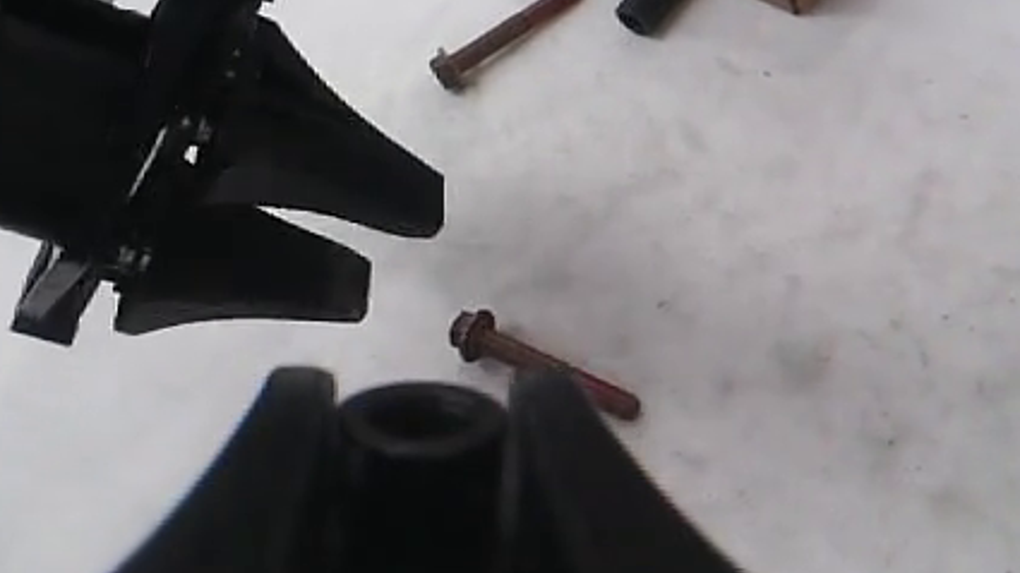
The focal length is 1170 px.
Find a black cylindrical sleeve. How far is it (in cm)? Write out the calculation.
Location: (418, 567)
Endpoints: (338, 568), (501, 571)
Apparent size = sqrt((501 - 338)^2 + (571 - 568)^2) = 163 px
Physical size ≈ 1.5 cm
Depth = focal length * physical size / apparent size = 1170 * 1.5 / 163 = 10.8 cm
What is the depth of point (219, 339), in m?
0.50
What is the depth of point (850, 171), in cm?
41.7
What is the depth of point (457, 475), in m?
0.10
